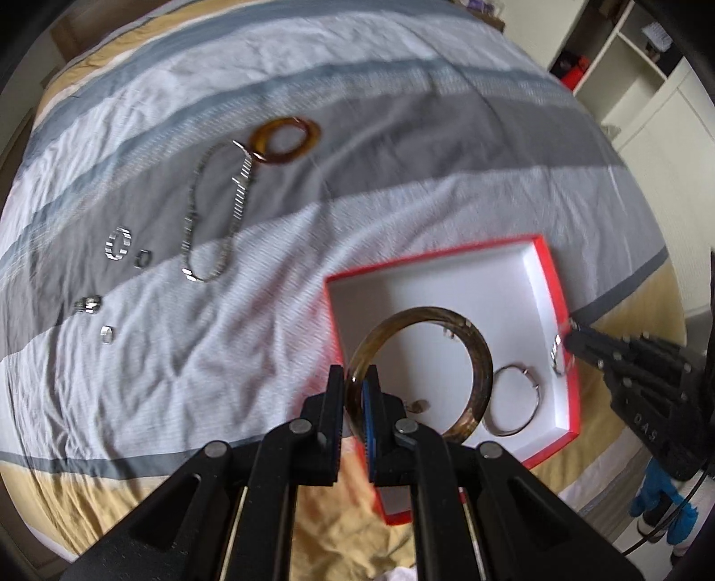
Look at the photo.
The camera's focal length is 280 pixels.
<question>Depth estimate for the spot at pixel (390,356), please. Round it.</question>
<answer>The camera is 22cm from the spot at pixel (390,356).</answer>
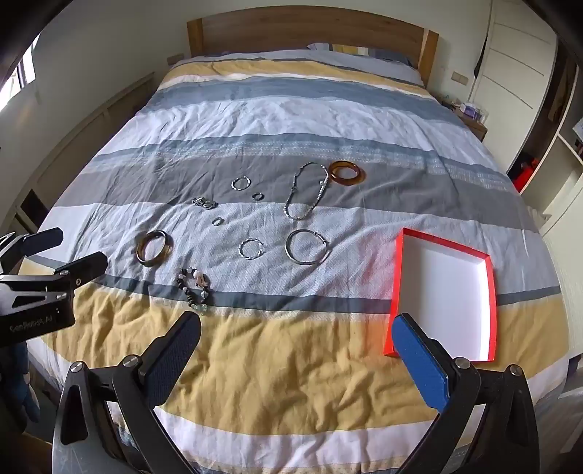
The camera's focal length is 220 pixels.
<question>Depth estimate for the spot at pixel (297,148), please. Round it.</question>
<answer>The camera is 52cm from the spot at pixel (297,148).</answer>
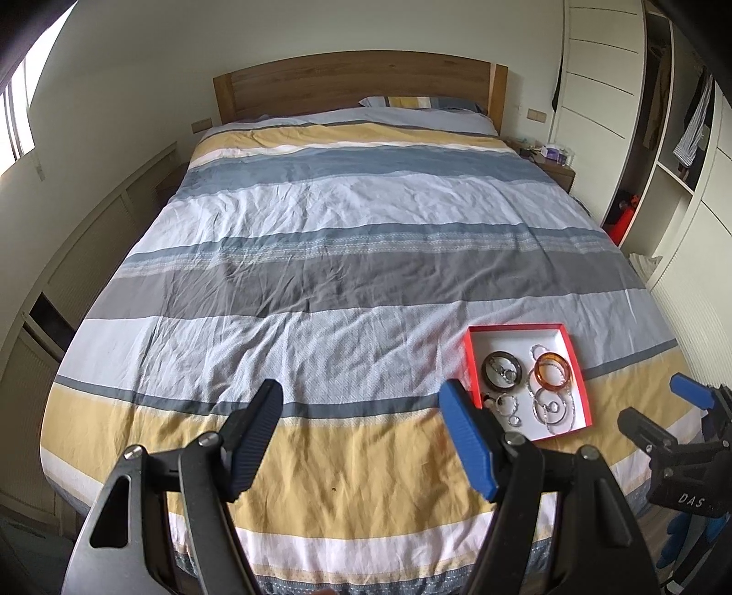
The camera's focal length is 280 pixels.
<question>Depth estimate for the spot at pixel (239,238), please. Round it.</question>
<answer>The camera is 68cm from the spot at pixel (239,238).</answer>
